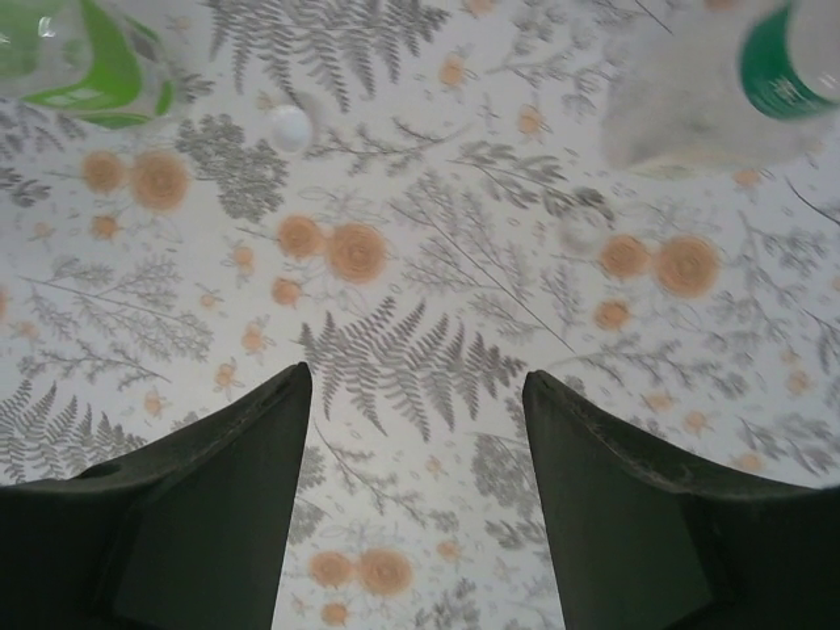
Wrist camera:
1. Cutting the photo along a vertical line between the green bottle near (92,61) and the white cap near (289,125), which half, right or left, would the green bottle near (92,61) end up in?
Left
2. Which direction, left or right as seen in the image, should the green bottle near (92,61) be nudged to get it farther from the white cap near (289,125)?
Left
